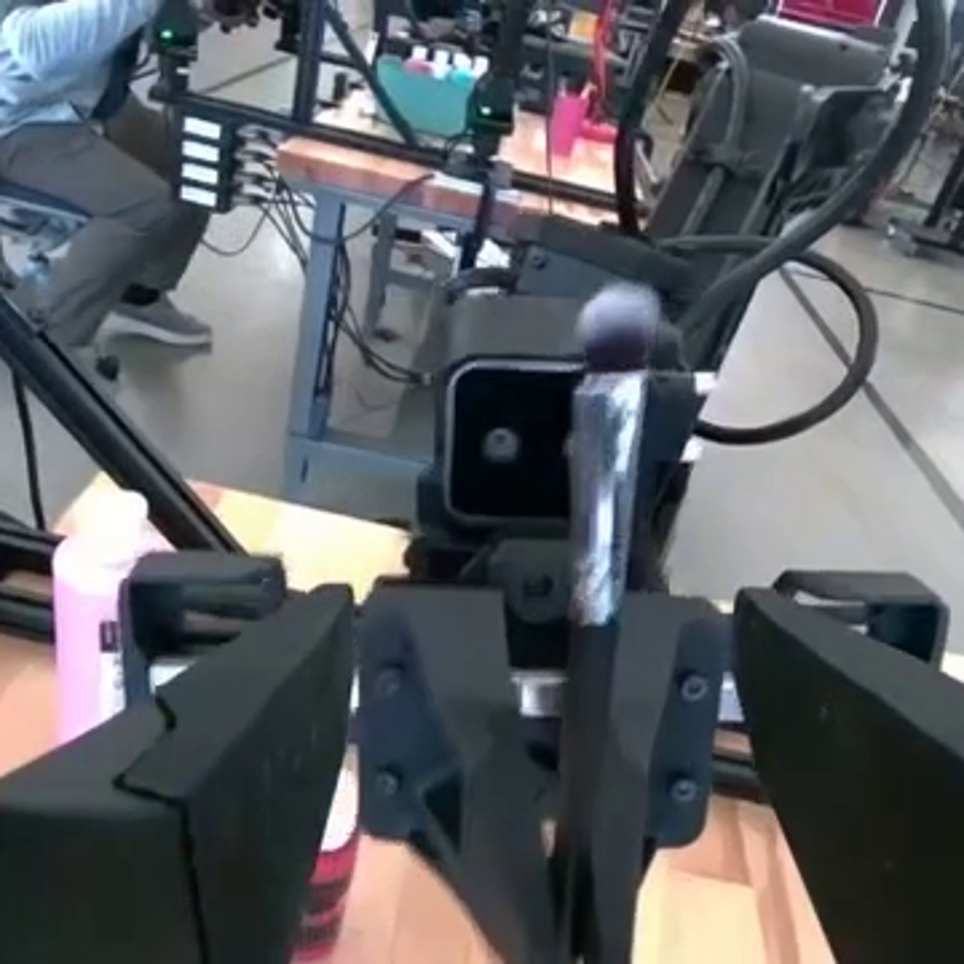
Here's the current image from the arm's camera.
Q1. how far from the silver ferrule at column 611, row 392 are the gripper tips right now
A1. 31 mm

